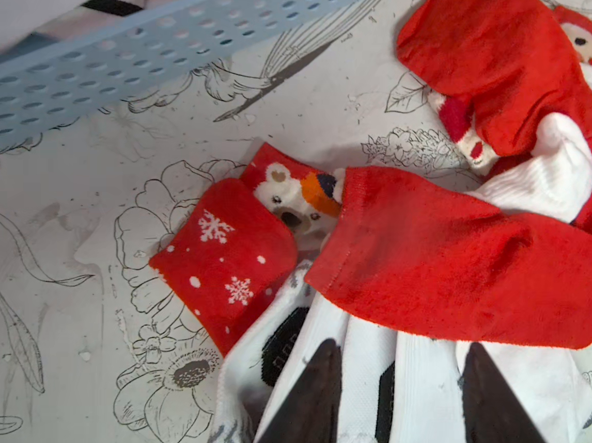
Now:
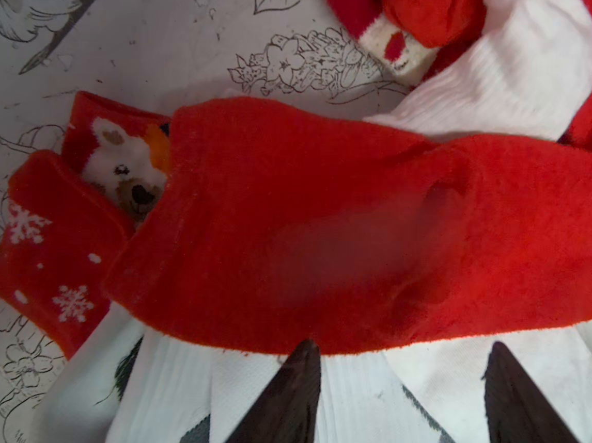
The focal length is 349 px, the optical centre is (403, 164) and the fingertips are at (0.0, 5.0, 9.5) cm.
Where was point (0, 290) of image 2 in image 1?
[174, 276]
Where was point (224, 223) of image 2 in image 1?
[379, 244]
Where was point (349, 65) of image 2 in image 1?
[440, 155]
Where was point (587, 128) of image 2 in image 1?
[584, 218]
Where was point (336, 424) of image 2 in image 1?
[413, 404]
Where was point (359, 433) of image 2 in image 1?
[427, 414]
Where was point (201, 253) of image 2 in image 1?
[369, 261]
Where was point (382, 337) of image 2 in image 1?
[468, 331]
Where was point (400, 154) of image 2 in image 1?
[486, 218]
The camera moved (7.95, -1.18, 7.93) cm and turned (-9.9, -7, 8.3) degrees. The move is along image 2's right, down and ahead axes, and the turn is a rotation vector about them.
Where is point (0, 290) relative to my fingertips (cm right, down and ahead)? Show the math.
In image 1: (174, 276)
Lens distortion: small
Without the rotation = (174, 276) rotated by (9.9, 7, -8.3) degrees = (251, 233)
Shift in x = 251 − 0 = 251 px
Pixels from centre = 251 − 403 = -152 px
Depth = (focal length × move right − pixels from centre × move ahead) ÷ shift = (349 × 7.95 − (-152) × 7.93) ÷ 251 = (2774.55 − (-1205.36)) ÷ 251 = 3979.91 ÷ 251 = 15.9 cm
Right of the camera ≈ -18.5 cm
Down from the camera ≈ 5.4 cm
From the fingertips = (right, down, depth) − fingertips = (-18.5, 5.4, 15.9) − (0.0, 5.0, 9.5) = (-18.5, 0.4, 6.4) cm
Between the fingers? no
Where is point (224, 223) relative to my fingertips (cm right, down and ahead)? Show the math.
In image 1: (379, 244)
Lens distortion: small
Without the rotation = (379, 244) rotated by (9.9, 7, -8.3) degrees = (429, 182)
Shift in x = 429 − 224 = 205 px
Pixels from centre = 429 − 403 = 26 px
Depth = (focal length × move right − pixels from centre × move ahead) ÷ shift = (349 × 7.95 − 26 × 7.93) ÷ 205 = (2774.55 − 206.18) ÷ 205 = 2568.37 ÷ 205 = 12.5 cm
Right of the camera = (x − centre x) × depth ÷ focal length = (224 − 403) × 12.5 ÷ 349 = -6.4 cm
Down from the camera = (y − centre y) × depth ÷ focal length = (223 − 164) × 12.5 ÷ 349 = 2.1 cm
From the fingertips = (right, down, depth) − fingertips = (-6.4, 2.1, 12.5) − (0.0, 5.0, 9.5) = (-6.4, -2.9, 3.0) cm
Between the fingers? no
